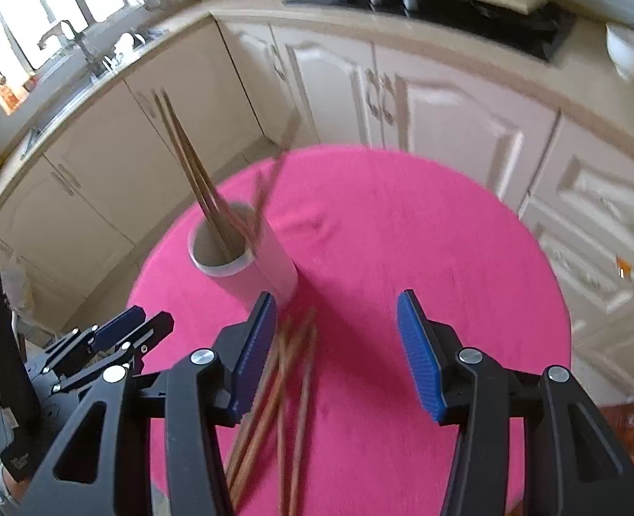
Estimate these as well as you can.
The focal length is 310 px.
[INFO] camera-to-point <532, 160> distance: 44.4 centimeters
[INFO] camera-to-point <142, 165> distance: 111.5 centimeters
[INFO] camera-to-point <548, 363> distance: 24.5 centimeters
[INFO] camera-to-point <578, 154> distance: 34.8 centimeters
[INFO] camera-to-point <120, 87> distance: 83.5 centimeters
